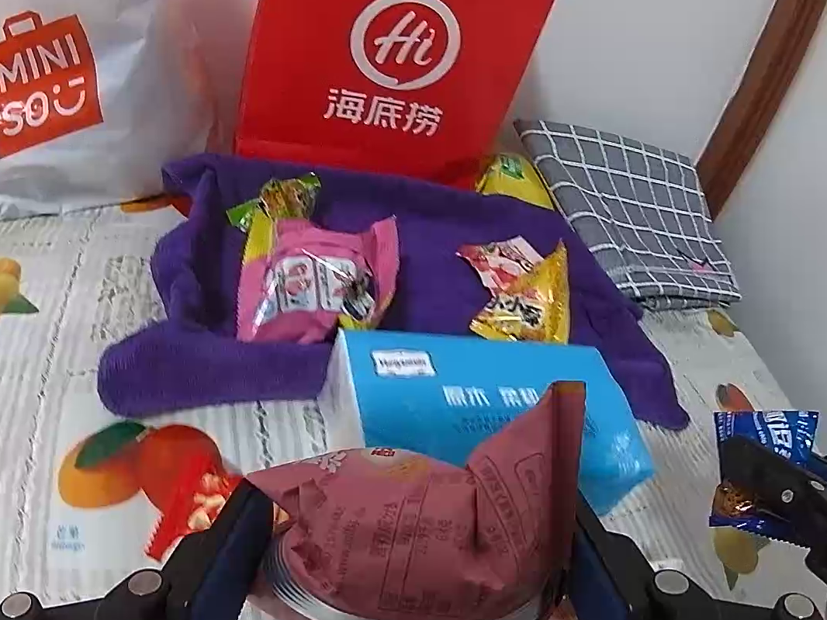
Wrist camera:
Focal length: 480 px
Q: With pixel columns counted from the left edge, is the grey checked cloth at x=632, y=197's column minus the centre column negative or positive?
A: positive
Q: Which is nearer to bumping into the bottom border of the picture: the blue tissue pack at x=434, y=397 or the pink packet at x=318, y=278?
A: the blue tissue pack
